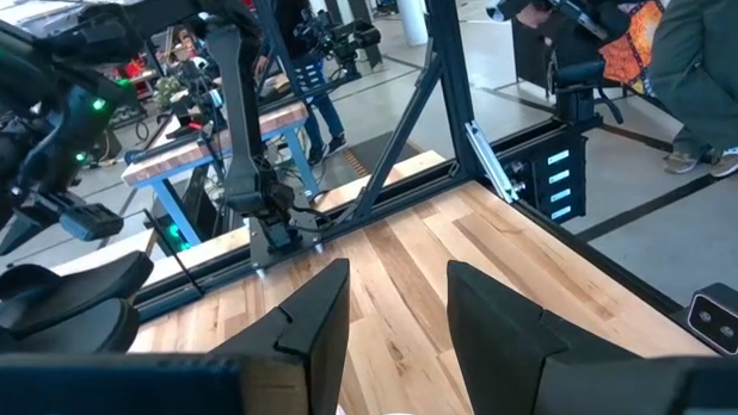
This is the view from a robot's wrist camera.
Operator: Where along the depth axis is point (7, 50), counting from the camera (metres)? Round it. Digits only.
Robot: 0.3
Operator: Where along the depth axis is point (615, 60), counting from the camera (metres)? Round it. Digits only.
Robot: 2.7
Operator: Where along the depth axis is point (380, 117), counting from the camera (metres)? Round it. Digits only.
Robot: 3.8
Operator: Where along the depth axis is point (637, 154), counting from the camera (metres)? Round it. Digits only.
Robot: 2.2
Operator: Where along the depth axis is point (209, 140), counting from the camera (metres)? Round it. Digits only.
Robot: 1.6
